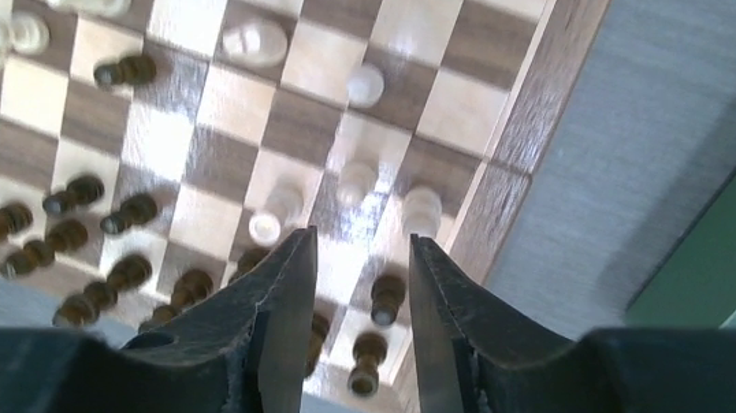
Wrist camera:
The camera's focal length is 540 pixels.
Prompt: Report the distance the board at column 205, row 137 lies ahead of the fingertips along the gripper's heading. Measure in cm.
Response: about 8.5 centimetres

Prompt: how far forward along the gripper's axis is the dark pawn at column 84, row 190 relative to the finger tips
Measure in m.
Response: about 0.069 metres

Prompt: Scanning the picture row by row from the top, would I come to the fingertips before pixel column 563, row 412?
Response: yes

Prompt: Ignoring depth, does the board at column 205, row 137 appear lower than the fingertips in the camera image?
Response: no

